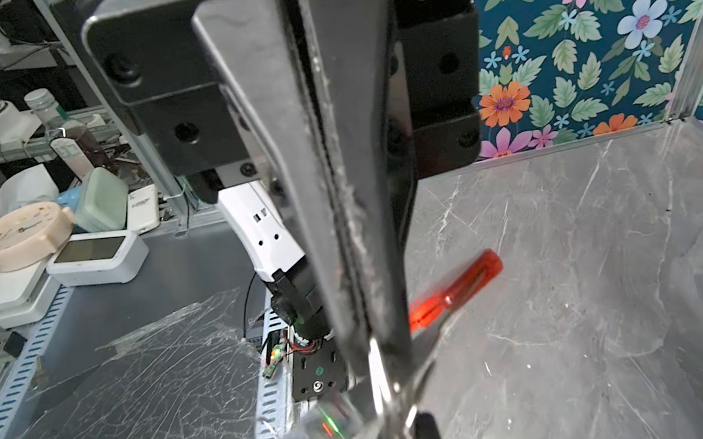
Input: How far is the spot at <281, 347> from me, looking through this camera?
Output: about 59.8 centimeters
Input: How far is the spot at <500, 162> from me, looking through this camera?
Output: about 75.7 centimeters
Input: How far is the spot at <356, 427> from me, looking through this camera?
Output: about 9.6 centimeters
Input: How far is the spot at <488, 386> from me, looking through this camera?
Output: about 50.1 centimeters
Input: How far is the spot at <445, 104> from me, looking through this camera?
Output: about 13.2 centimeters
Input: How far is the spot at <307, 383> from me, looking through this camera?
Output: about 55.3 centimeters
Input: Kindly provide the distance between the spot at <307, 383> and the spot at <281, 347>.
Output: about 6.8 centimeters
